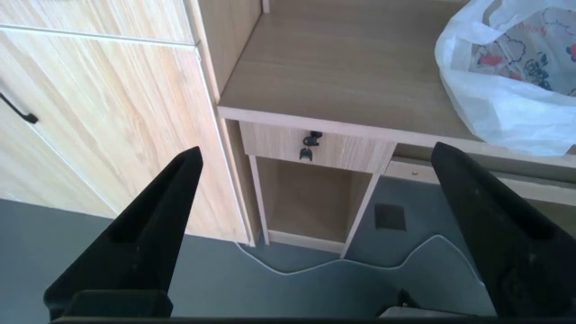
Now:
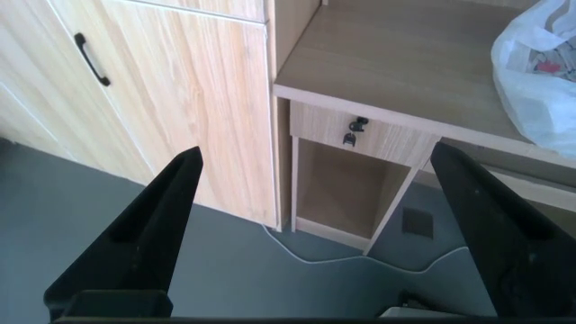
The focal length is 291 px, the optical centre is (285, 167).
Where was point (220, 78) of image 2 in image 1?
[159, 105]
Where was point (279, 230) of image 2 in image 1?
[253, 245]
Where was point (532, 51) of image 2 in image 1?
[473, 46]
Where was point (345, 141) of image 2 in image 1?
[301, 156]
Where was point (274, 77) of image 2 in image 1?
[217, 99]
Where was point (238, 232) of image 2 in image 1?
[210, 253]
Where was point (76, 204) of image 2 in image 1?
[26, 249]
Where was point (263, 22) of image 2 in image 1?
[193, 44]
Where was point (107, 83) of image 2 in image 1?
[34, 120]
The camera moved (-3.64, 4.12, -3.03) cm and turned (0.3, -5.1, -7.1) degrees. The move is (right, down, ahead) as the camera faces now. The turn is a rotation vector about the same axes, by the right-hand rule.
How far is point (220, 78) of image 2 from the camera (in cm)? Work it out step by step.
In image 1: (159, 105)
Lens distortion: small
With the camera's turn undone = (159, 105) rotated by (-0.3, 5.1, 7.1) degrees = (197, 96)
Parallax in x = 197 - 220 = -23 px
Pixels from centre = 197 - 285 = -88 px
Depth = (focal length · move right - pixels from centre · move ahead) / parallax = (291 · (-3.64) - (-88) · (-3.03)) / (-23) = (-1059.24 - 266.64) / (-23) = -1325.88 / (-23) = 57.6 cm
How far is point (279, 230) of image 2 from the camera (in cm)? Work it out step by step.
In image 1: (253, 245)
Lens distortion: small
With the camera's turn undone = (253, 245) rotated by (-0.3, 5.1, 7.1) degrees = (270, 243)
Parallax in y = 243 - 230 = 13 px
Pixels from centre = 243 - 167 = 76 px
Depth = (focal length · move down - pixels from centre · move ahead) / parallax = (291 · 4.12 - 76 · (-3.03)) / 13 = (1198.92 - (-230.28)) / 13 = 1429.2 / 13 = 109.9 cm
